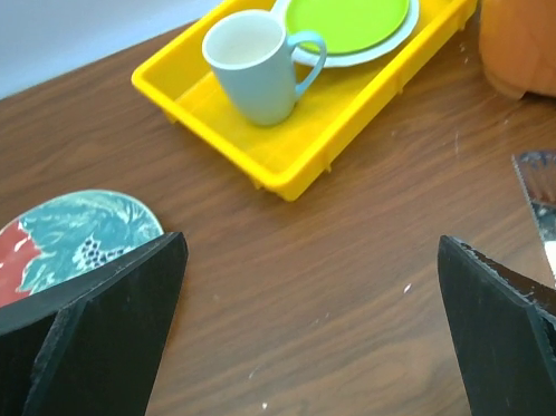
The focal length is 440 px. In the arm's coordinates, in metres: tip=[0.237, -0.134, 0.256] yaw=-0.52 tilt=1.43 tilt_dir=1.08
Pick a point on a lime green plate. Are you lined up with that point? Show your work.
Lime green plate: pixel (355, 7)
Where the gripper would land if it went straight down: (369, 368)
Error right in the image ≈ 0.006 m (as if seen from straight overhead; perspective puts the point's pixel left of the landing spot)
Error up in the image ≈ 0.393 m
Image right, in the arm's axes = (cos(yaw), sin(yaw)) = (cos(-0.52), sin(-0.52)) = (0.868, -0.497)
Image up, in the arm's axes = (-sin(yaw), cos(yaw)) = (0.497, 0.868)
Move = error right × image right + error up × image up = 0.006 × (0.868, -0.497) + 0.393 × (0.497, 0.868) = (0.201, 0.338) m
Goal = tip + move = (0.237, -0.134) + (0.201, 0.338) = (0.438, 0.204) m
Distance to move = √(0.201² + 0.338²) = 0.393 m
Lined up (within 0.02 m)? 0.393 ≥ 0.02, so no
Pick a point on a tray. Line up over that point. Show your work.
Tray: pixel (179, 68)
Where the gripper would land if it went straight down: (369, 368)
Error right in the image ≈ -0.207 m
Error up in the image ≈ 0.327 m
Image right, in the arm's axes = (cos(yaw), sin(yaw)) = (cos(-0.52), sin(-0.52)) = (0.868, -0.497)
Image up, in the arm's axes = (-sin(yaw), cos(yaw)) = (0.497, 0.868)
Move = error right × image right + error up × image up = -0.207 × (0.868, -0.497) + 0.327 × (0.497, 0.868) = (-0.017, 0.387) m
Goal = tip + move = (0.237, -0.134) + (-0.017, 0.387) = (0.220, 0.253) m
Distance to move = √((-0.017)² + 0.387²) = 0.387 m
Lined up before the move (within 0.02 m)? 0.387 ≥ 0.02, so no
